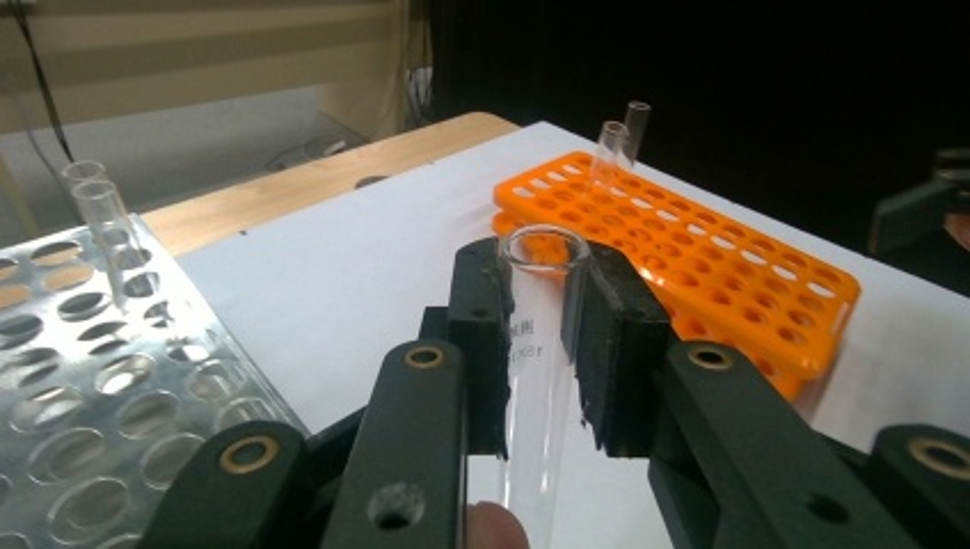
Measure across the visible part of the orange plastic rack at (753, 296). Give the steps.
Real span ≈ 24.1 cm
Edge pixels: (531, 172), (837, 346)
Apparent span = √((837 − 531)² + (346 − 172)²) = 352 px
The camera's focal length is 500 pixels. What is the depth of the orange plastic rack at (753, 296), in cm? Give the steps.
Distance from the camera = focal length × real span ÷ apparent span = 500 × 24.1 ÷ 352 = 34.2 cm
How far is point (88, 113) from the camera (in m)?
1.238
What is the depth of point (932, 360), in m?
0.353
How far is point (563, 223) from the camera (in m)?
0.348
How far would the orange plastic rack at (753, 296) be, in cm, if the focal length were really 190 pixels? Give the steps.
Distance from the camera = focal length × real span ÷ apparent span = 190 × 24.1 ÷ 352 = 13.0 cm
